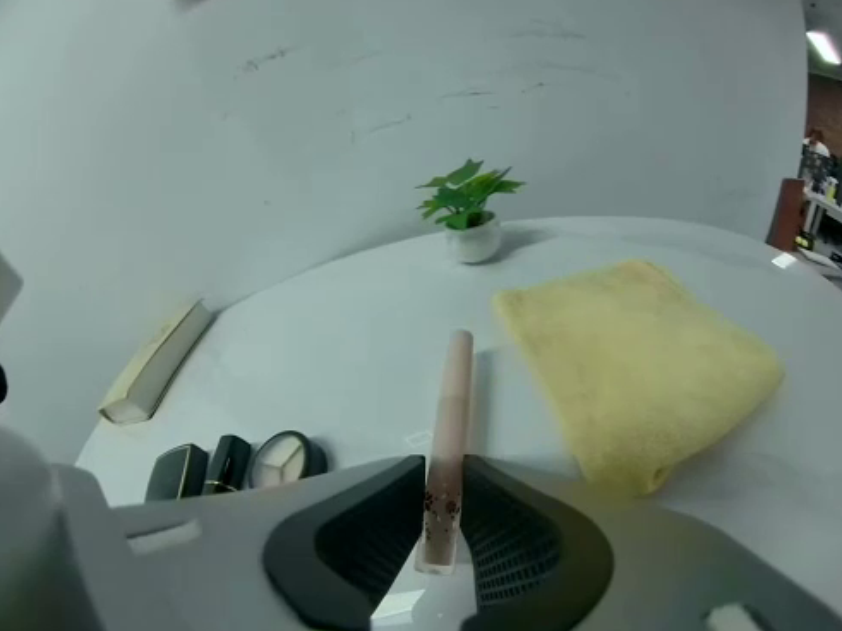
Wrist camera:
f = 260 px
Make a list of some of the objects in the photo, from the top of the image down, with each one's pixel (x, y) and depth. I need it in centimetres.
potted green plant: [460, 196]; 22.6 cm
yellow towel: [640, 376]; 12.2 cm
round compact powder: [287, 456]; 13.4 cm

